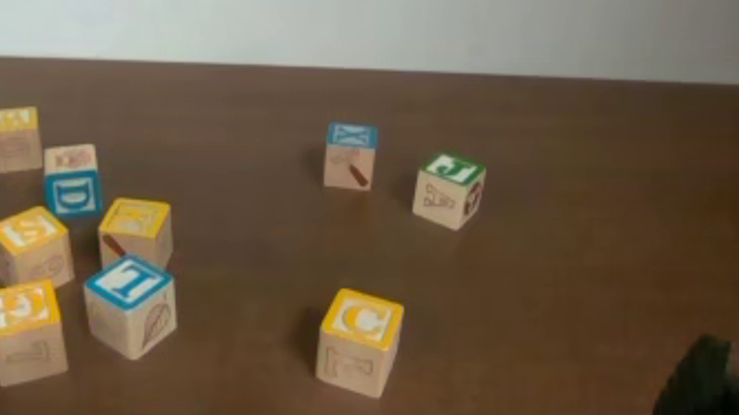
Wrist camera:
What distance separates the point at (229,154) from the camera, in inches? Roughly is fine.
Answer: 19
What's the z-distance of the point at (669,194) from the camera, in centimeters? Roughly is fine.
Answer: 50
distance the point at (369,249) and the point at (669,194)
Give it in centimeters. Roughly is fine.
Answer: 21
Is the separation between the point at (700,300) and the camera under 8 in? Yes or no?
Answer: No
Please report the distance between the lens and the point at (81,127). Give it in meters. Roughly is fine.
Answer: 0.49
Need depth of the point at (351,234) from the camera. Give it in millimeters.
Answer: 423
